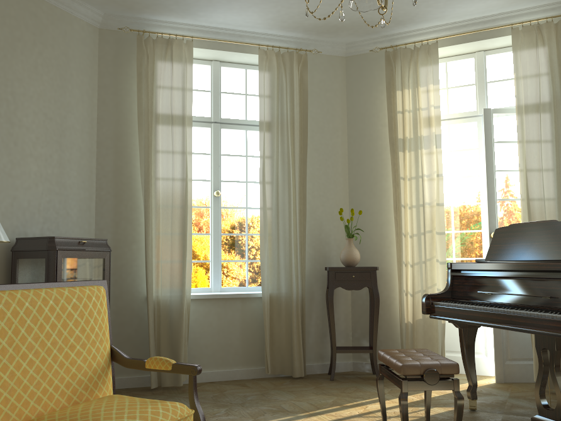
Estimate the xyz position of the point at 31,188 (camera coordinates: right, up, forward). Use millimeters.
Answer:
(-2097, 183, 4659)

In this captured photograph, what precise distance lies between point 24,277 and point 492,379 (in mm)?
4437

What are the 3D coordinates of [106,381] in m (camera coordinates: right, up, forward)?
(-0.84, -0.82, 2.67)

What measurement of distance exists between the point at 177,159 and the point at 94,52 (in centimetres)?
131

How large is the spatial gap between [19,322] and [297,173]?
3.90m

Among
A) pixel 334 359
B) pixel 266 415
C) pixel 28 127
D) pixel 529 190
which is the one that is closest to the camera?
pixel 266 415

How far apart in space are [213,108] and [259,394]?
3.02 metres

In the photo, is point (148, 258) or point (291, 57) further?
point (291, 57)

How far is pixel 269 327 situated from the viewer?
18.8 ft

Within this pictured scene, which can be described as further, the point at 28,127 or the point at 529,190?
the point at 529,190

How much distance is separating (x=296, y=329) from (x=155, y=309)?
4.72 feet

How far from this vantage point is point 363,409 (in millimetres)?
4463

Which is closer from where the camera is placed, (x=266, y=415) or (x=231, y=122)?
(x=266, y=415)

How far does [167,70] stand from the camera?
18.1ft

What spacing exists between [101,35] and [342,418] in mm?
4177

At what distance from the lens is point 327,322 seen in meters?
6.00

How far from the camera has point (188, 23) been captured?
18.6ft

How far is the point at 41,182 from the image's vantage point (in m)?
4.76

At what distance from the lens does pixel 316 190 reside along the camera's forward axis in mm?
6097

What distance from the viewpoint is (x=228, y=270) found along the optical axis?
6017mm

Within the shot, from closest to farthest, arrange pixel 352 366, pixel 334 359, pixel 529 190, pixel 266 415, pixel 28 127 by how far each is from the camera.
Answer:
pixel 266 415 → pixel 28 127 → pixel 529 190 → pixel 334 359 → pixel 352 366

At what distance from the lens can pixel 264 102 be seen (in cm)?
580

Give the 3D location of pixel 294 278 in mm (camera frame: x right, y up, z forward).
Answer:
(141, -698, 5710)
